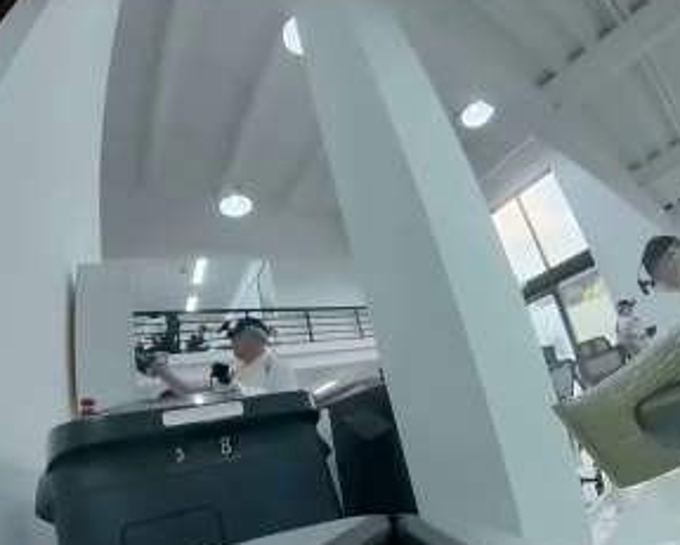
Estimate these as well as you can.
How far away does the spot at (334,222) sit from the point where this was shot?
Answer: Around 595.0 centimetres.
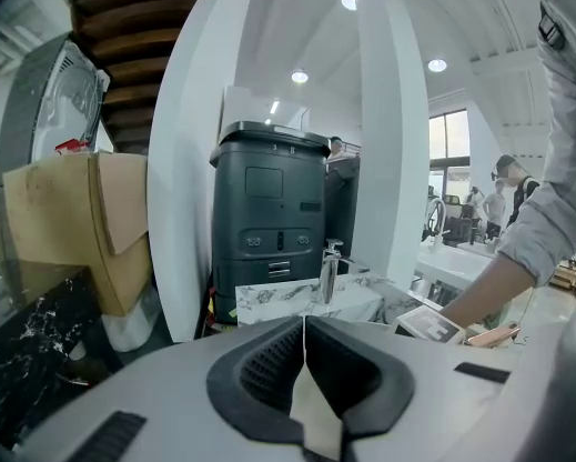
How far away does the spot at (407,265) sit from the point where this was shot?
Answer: Around 62.9 centimetres.
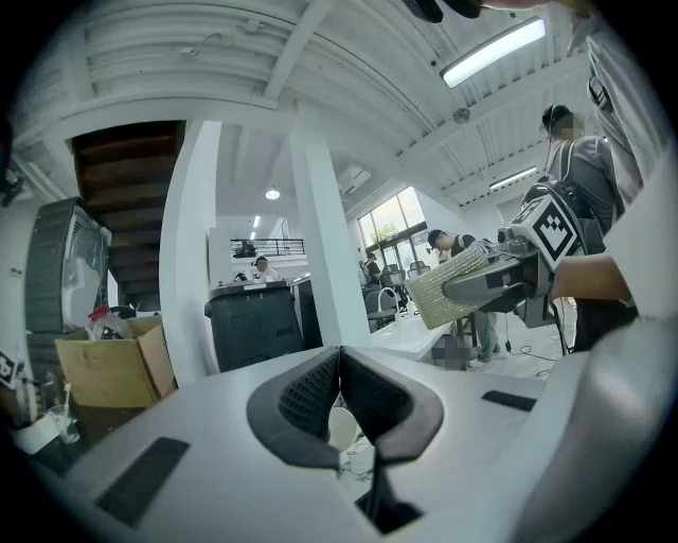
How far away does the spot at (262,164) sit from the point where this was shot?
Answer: Around 313.5 centimetres.
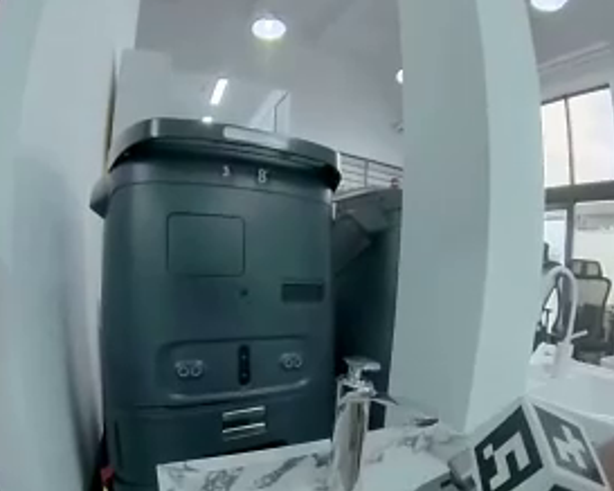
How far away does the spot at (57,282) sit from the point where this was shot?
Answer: Around 72.9 centimetres.
